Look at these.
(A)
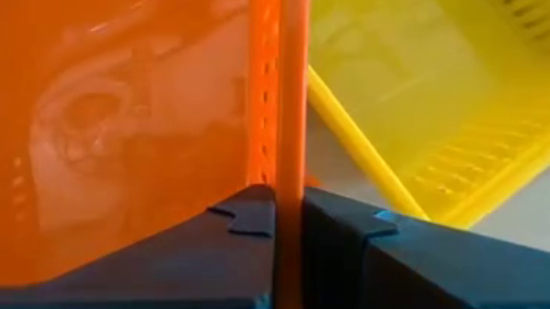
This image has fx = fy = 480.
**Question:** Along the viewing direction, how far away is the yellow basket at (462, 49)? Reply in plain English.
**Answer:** Somewhere near 0.249 metres.

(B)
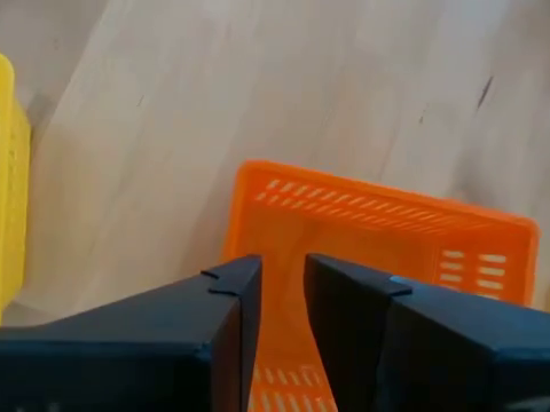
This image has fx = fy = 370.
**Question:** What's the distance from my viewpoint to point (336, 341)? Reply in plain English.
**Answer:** It's about 0.086 metres away.

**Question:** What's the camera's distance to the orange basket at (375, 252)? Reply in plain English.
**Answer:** Depth: 0.228 metres.

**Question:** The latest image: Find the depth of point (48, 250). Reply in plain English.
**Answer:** Roughly 0.181 metres.

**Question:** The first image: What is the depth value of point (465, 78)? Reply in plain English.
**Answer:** Somewhere near 0.249 metres.

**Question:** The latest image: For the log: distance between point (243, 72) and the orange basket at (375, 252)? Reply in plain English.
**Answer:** It comes to 0.132 metres.

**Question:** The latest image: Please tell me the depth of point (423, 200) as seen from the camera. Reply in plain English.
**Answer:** It's 0.179 metres away.

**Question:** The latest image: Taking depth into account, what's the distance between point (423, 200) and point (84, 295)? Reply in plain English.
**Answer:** Estimated: 0.175 metres.

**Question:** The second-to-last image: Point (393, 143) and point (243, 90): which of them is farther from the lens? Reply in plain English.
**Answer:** That's point (393, 143).

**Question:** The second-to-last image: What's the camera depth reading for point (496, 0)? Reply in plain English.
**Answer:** Looks like 0.235 metres.

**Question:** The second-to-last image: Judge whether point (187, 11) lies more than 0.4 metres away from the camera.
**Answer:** No

